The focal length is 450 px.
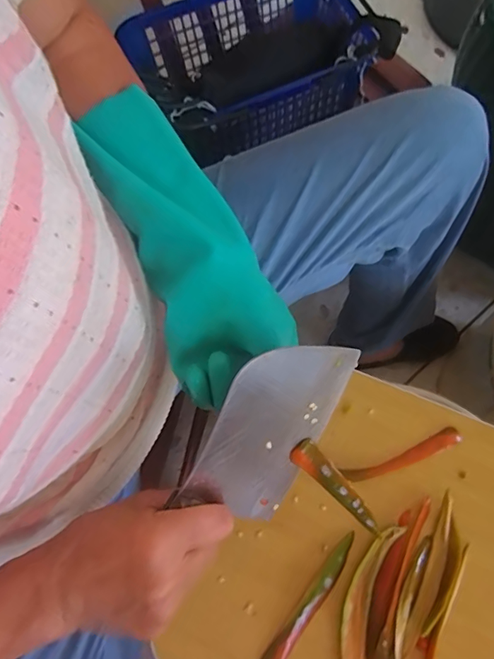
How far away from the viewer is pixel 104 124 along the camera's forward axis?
308mm

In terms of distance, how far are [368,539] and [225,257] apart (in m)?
0.270

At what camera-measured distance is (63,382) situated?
0.822 ft

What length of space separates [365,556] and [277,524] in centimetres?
8.0

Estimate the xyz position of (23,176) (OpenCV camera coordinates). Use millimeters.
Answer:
(-92, -64, 204)

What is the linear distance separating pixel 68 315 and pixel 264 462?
0.153 meters

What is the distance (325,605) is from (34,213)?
358 millimetres

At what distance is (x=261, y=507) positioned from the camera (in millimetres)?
315

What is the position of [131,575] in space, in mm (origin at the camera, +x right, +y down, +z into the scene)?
(-63, 139, 258)

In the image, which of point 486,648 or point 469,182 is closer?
point 486,648

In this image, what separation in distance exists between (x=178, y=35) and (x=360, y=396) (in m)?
0.494

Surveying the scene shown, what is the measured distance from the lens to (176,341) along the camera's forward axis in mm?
309

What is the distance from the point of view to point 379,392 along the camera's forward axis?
0.419m

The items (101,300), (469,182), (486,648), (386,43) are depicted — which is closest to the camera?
(101,300)

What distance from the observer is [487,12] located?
530 mm

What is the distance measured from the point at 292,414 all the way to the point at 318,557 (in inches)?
6.75

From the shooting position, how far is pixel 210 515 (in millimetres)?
279

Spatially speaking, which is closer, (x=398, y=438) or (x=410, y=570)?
(x=410, y=570)

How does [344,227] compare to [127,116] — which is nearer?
[127,116]

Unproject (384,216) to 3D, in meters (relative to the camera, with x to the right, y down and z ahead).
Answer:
(0.134, -0.106, 0.417)

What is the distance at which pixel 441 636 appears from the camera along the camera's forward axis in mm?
344

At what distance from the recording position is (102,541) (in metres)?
0.270

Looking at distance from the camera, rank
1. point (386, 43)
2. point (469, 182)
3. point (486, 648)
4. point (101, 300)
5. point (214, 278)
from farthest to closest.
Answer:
point (386, 43)
point (469, 182)
point (486, 648)
point (214, 278)
point (101, 300)
